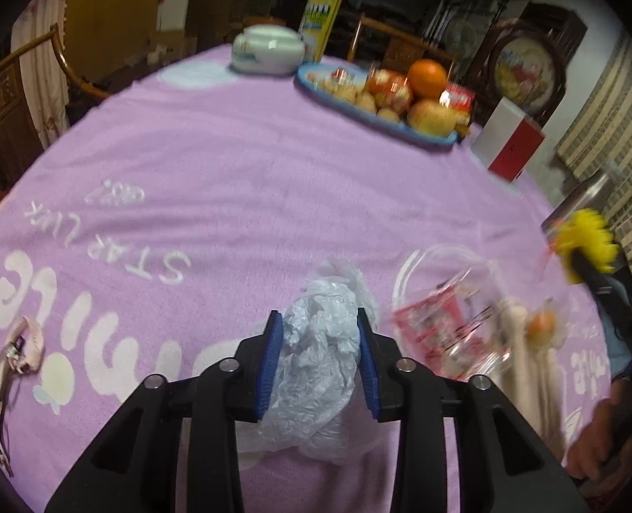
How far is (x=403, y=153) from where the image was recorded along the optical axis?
0.30 metres

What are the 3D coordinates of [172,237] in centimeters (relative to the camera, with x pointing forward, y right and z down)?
(14.8, -9.4, -1.2)

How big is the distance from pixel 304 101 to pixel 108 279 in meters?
0.33

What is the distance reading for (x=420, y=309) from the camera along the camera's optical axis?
5.84 inches

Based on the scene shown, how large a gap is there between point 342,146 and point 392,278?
0.548 ft

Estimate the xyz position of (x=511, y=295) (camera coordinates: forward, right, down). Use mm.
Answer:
(206, 204, 41)

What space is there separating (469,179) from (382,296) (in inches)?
11.40

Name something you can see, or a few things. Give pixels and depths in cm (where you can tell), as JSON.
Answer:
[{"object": "clear red-printed wrapper", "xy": [442, 331]}, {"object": "crumpled plastic bag", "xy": [318, 360], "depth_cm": 9.1}, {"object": "purple tablecloth", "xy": [256, 187], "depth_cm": 19.3}]

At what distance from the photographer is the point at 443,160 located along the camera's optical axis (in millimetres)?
334

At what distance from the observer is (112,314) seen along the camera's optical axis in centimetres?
10.9

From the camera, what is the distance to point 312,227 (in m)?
0.18

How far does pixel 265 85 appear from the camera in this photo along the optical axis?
33.0cm

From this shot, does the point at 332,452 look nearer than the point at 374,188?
Yes

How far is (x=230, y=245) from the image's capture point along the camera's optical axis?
158 millimetres

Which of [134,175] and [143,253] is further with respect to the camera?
[134,175]

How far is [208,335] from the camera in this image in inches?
4.84

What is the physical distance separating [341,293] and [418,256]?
106mm

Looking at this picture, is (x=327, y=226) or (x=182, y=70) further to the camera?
(x=182, y=70)
